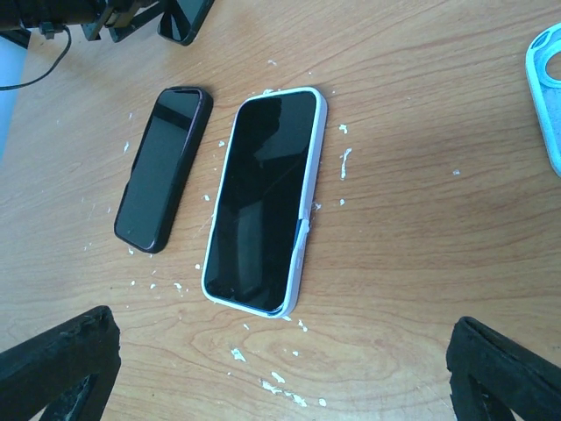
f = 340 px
**Estimate the distance between the camera and the surface at column 249, row 403.
Options: 22 cm | 10 cm | 4 cm**
22 cm

**Quick one: depth of the surface at column 531, row 220?
Options: 8 cm | 15 cm**
15 cm

**From this vantage point, how far off is the surface at column 494, row 303?
Options: 7 cm | 69 cm | 33 cm | 15 cm**
15 cm

**Is the camera closer to the surface at column 268, row 311 than to the surface at column 31, row 146?
Options: Yes | No**
Yes

**The surface at column 137, row 283: more than 10 cm from the lens or not?
Options: No | Yes**
Yes

**Estimate the distance between the camera and the surface at column 302, row 105.
Options: 45 cm | 23 cm | 64 cm | 32 cm**
23 cm

